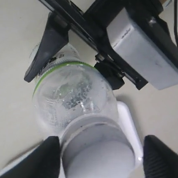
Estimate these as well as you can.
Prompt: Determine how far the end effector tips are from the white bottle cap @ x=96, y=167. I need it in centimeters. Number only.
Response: 1.1

